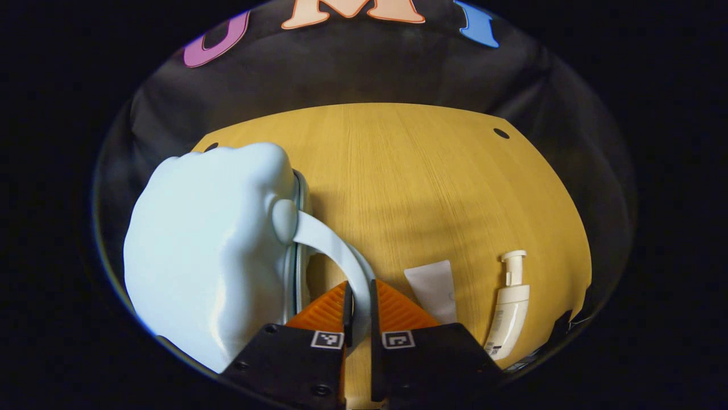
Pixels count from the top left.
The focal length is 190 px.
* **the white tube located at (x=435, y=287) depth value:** 0.160 meters
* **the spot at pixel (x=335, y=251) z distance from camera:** 0.129 meters
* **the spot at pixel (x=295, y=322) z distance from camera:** 0.076 meters
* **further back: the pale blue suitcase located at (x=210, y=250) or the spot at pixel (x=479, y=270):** The spot at pixel (x=479, y=270)
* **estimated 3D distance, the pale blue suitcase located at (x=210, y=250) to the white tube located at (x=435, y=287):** 0.196 meters
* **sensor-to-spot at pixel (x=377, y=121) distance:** 0.373 meters
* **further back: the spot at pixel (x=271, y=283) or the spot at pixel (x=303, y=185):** The spot at pixel (x=303, y=185)
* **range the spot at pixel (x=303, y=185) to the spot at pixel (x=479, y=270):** 0.222 meters
